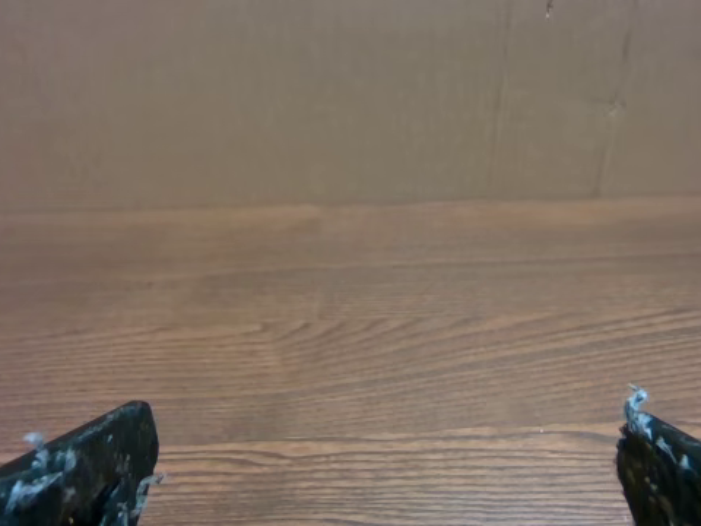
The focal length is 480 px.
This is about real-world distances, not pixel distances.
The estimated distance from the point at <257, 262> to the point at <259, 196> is 16cm.
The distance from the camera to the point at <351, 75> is 55cm.
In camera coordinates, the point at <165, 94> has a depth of 57cm.
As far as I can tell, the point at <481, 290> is 43cm from the camera.
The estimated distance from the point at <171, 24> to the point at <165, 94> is 8cm.
